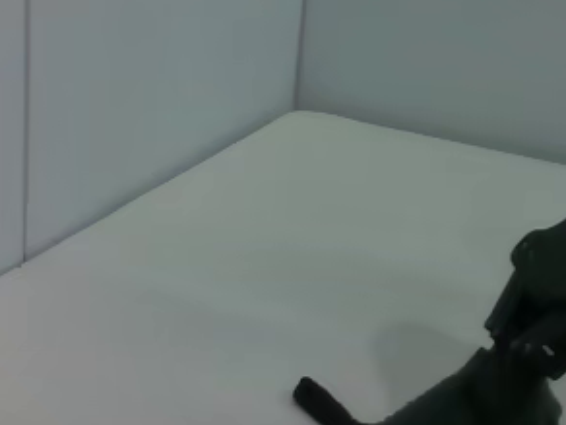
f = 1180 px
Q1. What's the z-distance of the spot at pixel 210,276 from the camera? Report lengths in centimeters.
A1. 68.9 centimeters, roughly.

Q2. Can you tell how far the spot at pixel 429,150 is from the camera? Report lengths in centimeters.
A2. Its depth is about 93.3 centimeters.

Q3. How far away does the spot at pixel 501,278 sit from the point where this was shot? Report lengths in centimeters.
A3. Approximately 72.3 centimeters.

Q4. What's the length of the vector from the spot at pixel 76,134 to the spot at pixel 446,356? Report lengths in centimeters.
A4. roughly 25.3 centimeters

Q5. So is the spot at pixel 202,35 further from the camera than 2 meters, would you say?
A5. No

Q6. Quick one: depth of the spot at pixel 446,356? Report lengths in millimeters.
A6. Approximately 626 millimeters.

